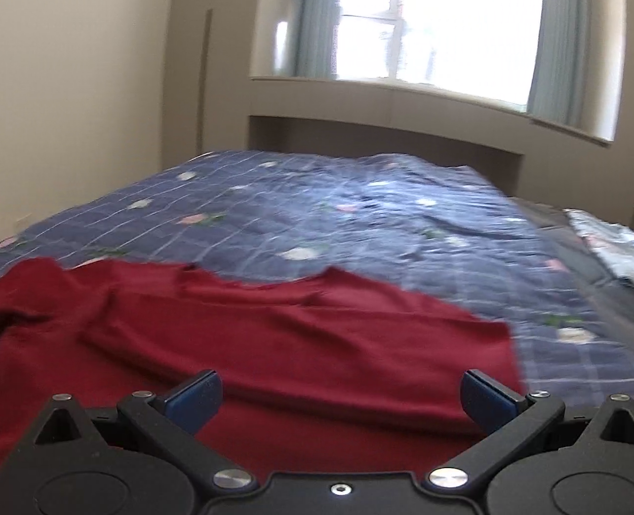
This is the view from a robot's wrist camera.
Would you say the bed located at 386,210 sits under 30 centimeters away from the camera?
no
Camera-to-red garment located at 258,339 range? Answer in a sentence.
In camera coordinates, the red garment located at 258,339 has a depth of 29.1 centimeters.
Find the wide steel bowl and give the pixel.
I can't answer that: there isn't a wide steel bowl in the photo.
